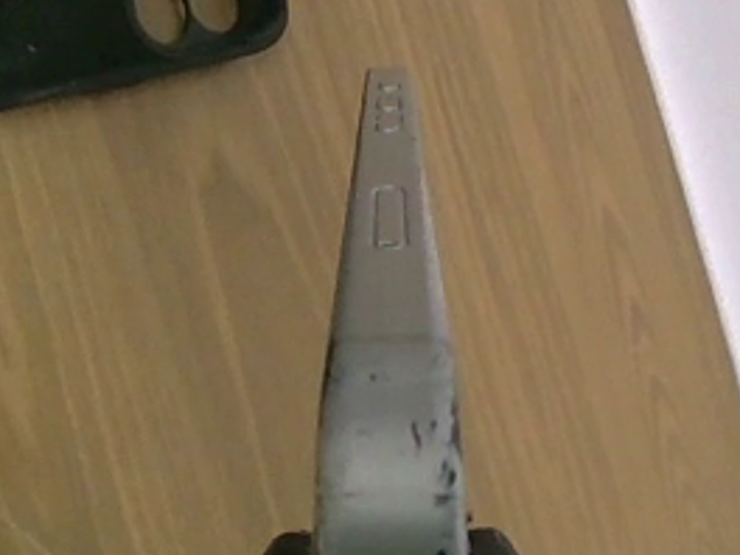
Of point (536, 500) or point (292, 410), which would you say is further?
point (536, 500)

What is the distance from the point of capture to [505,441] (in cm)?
34.0

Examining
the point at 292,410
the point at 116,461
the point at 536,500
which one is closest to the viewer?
the point at 116,461

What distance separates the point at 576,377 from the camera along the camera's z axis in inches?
14.62

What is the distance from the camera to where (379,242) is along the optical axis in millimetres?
93

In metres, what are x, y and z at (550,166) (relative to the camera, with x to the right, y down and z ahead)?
(0.062, -0.038, 0.377)

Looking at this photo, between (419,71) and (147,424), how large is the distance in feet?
0.470

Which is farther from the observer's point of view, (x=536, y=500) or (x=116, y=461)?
(x=536, y=500)

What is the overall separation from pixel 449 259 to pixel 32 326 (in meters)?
0.138

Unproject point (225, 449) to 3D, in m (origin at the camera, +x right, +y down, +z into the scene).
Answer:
(-0.034, 0.041, 0.265)

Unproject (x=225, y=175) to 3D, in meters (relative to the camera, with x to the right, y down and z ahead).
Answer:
(-0.036, -0.026, 0.276)

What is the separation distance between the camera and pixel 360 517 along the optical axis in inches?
2.61

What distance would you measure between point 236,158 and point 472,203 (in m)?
0.093

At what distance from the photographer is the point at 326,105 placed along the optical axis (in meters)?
0.304

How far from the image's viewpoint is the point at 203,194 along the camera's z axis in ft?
0.885

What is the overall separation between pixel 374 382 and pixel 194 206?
201mm

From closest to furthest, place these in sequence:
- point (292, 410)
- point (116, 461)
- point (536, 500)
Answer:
point (116, 461)
point (292, 410)
point (536, 500)

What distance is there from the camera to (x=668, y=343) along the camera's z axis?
416 millimetres

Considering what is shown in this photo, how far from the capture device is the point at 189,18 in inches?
10.69

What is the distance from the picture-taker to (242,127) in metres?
0.281

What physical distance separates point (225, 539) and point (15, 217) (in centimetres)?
9.0
